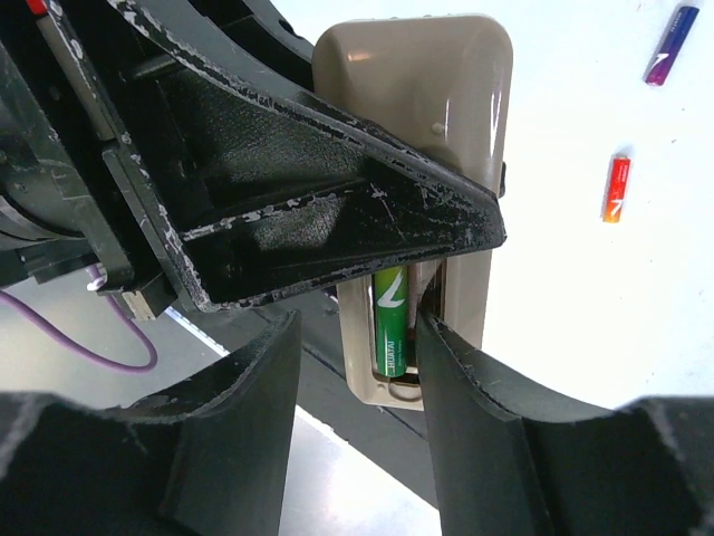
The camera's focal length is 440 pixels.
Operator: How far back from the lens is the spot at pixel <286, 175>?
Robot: Roughly 11.2 cm
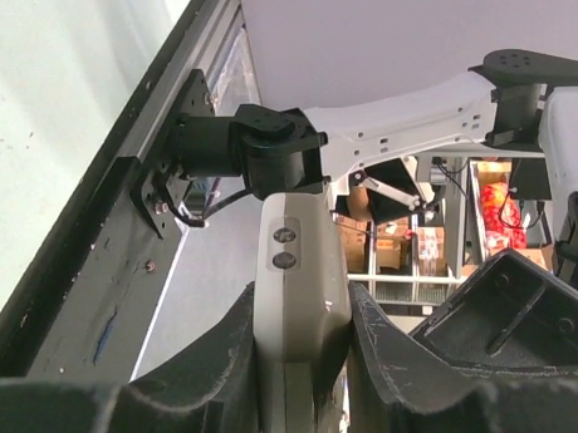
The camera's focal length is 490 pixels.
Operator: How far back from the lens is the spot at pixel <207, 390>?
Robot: Roughly 6.9 cm
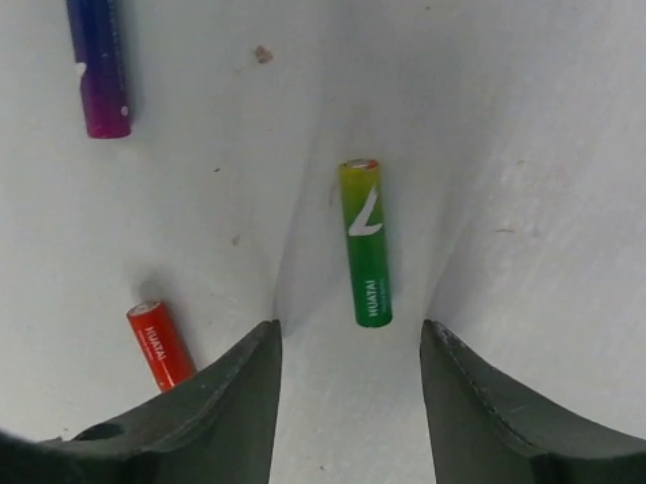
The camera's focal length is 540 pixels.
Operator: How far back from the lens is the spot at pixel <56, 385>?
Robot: Roughly 16.9 cm
